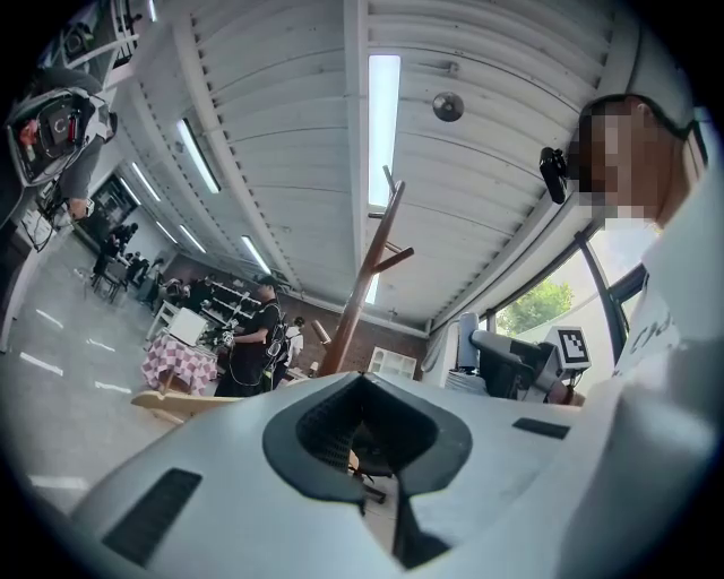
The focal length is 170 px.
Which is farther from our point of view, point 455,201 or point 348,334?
point 455,201

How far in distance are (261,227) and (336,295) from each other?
2.497 meters

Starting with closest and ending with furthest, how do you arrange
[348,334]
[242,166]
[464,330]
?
[464,330], [348,334], [242,166]

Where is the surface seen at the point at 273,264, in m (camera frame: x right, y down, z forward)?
(-2.231, -0.666, 4.006)

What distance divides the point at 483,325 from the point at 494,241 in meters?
1.559

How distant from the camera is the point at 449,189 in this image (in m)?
1.493

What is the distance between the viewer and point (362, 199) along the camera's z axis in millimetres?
1771

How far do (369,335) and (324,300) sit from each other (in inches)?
60.33

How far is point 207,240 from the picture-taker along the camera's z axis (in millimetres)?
3752

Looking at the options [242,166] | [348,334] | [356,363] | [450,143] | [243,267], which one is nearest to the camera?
[348,334]

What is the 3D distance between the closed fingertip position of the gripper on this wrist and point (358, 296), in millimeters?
228

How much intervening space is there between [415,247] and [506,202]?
125.2cm

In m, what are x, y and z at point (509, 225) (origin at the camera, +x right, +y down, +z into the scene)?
(1.681, -0.739, 1.517)

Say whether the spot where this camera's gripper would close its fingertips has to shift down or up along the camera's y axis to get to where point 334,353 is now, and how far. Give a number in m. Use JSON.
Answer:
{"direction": "down", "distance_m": 0.053}

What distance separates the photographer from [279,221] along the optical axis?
2.739 meters

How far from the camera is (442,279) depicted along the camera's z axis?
269.3 centimetres

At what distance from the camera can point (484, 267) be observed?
84.89 inches

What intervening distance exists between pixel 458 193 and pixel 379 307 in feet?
10.483

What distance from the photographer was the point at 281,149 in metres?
1.601

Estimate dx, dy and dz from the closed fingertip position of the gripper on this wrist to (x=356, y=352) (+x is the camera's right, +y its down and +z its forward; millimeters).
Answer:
(-123, 1446, 3879)

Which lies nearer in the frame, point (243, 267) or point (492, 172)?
point (492, 172)

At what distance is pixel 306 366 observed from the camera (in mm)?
3824

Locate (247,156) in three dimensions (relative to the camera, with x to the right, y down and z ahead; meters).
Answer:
(-1.574, -1.846, 1.730)

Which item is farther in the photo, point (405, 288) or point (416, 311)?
point (416, 311)

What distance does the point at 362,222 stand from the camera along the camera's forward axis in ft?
6.825

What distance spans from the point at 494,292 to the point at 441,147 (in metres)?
1.996

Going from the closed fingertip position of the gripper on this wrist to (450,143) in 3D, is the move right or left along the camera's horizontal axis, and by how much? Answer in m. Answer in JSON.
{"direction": "right", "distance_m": 0.774}
